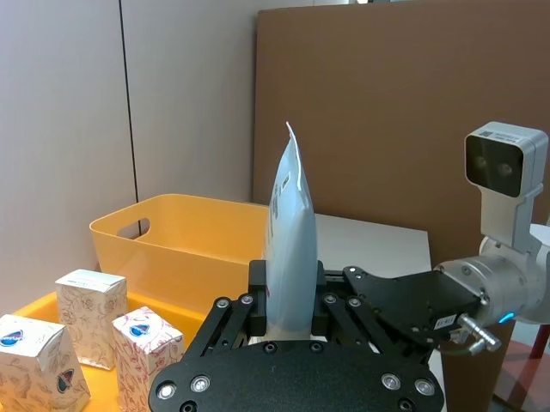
### distance from camera to pixel column 473, row 28, in millimetres? Roughly is fine. Format: JSON
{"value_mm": 666}

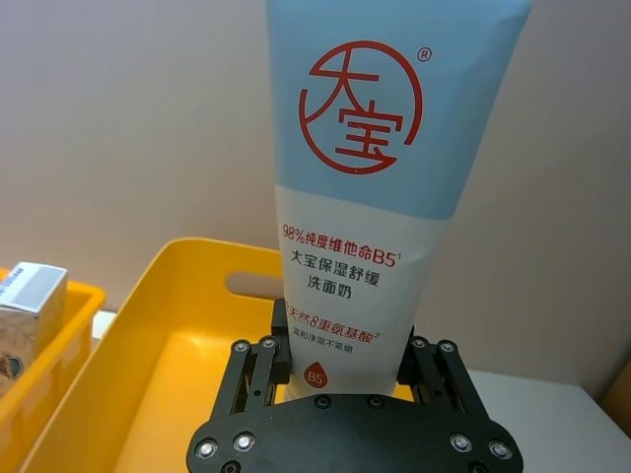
### distance from camera to pixel column 245, row 208, in millimetres? Roughly is fine. Format: JSON
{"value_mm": 399}

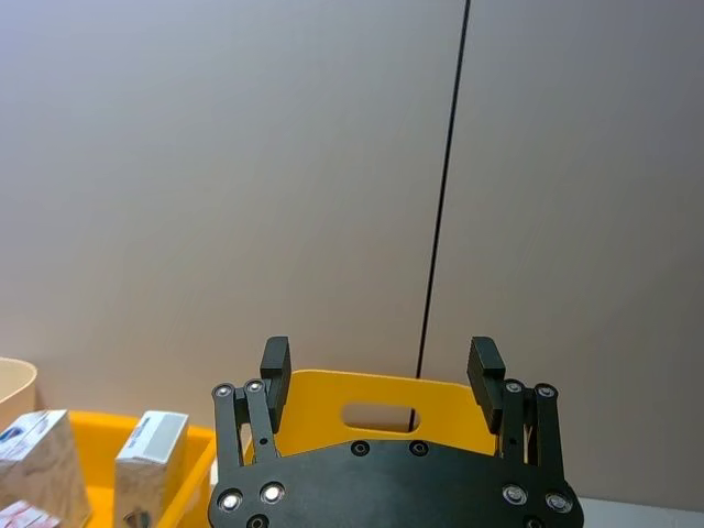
### distance from camera to pixel column 415, row 131, in millimetres? Roughly is fine. Format: JSON
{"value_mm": 386}

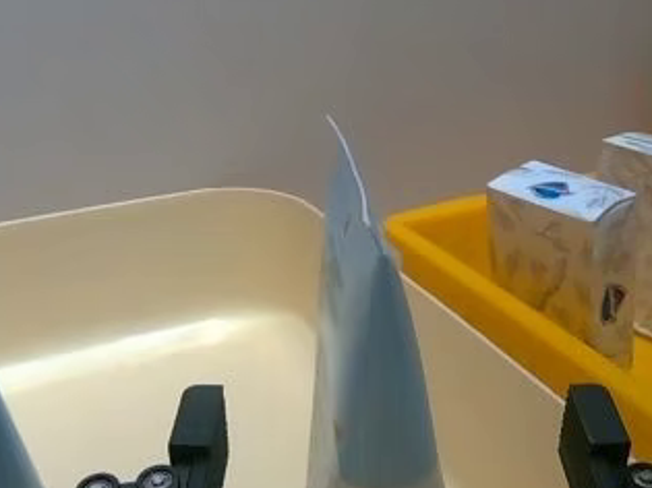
### distance from camera to pixel column 535, row 226, in millimetres? Roughly is fine. Format: JSON
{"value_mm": 359}

